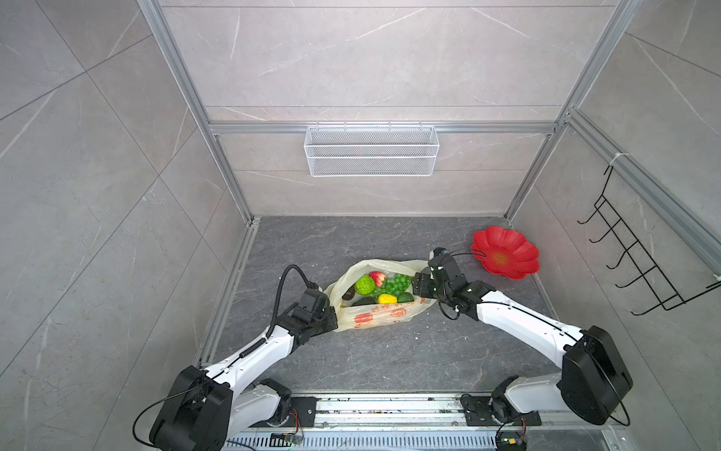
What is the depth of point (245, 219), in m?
1.244
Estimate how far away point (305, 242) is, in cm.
114.9
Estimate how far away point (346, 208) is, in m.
1.244
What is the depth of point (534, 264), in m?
1.030
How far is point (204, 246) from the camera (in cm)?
94.1
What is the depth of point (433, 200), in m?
1.213
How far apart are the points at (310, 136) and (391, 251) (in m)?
0.529
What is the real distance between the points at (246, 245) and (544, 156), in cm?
122.6
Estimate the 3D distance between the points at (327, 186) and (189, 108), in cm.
52.7
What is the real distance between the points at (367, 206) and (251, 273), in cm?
55.4
